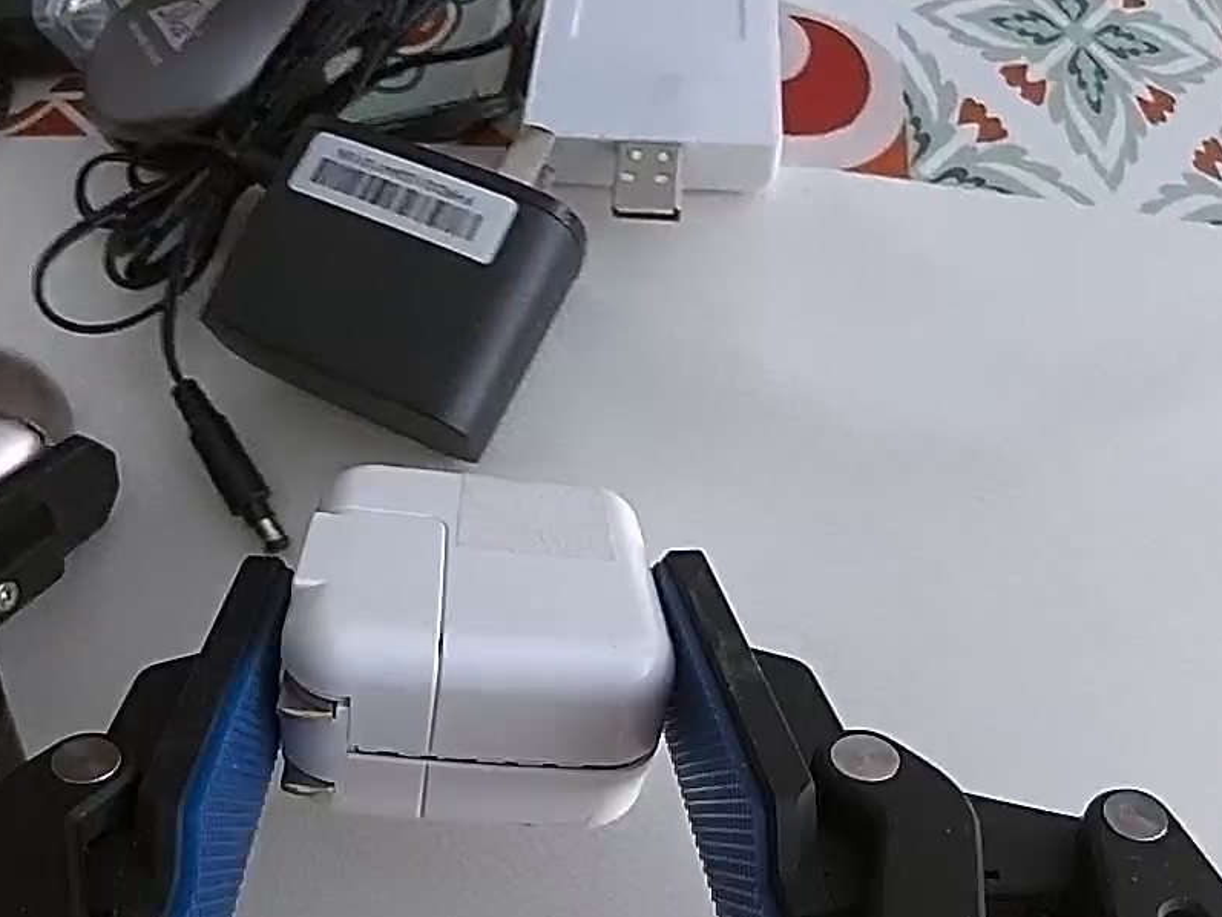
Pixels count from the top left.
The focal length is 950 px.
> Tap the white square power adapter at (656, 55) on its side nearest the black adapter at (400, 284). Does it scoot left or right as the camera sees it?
right
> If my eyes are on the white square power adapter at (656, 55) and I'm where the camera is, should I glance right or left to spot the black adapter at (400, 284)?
left
